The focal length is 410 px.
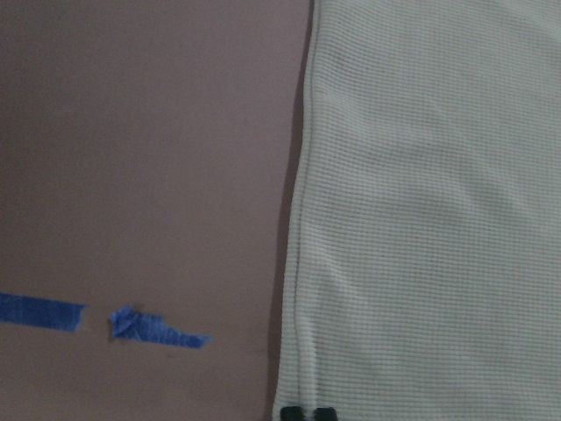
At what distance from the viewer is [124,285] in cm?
15.7

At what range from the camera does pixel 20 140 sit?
0.158 meters

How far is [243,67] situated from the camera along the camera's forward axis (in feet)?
0.591

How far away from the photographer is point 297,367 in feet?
0.527

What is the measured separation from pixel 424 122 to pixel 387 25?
0.050 metres

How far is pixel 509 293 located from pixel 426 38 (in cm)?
12.8

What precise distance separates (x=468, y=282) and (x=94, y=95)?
18.0 cm

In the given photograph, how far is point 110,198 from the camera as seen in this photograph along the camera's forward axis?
6.34 inches

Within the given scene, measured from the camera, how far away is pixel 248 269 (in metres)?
0.167

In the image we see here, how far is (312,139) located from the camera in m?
0.178

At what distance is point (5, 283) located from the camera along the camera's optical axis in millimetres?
150

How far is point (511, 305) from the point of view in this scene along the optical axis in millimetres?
185

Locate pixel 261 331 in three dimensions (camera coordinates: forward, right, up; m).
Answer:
(0.164, -0.008, -0.048)

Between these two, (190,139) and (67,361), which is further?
(190,139)

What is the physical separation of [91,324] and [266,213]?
0.261 feet

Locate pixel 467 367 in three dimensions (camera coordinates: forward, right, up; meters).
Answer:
(0.176, 0.081, -0.067)

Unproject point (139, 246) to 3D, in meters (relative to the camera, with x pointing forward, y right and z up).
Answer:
(0.160, -0.055, -0.013)

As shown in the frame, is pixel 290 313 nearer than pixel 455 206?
Yes

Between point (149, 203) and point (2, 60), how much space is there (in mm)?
82
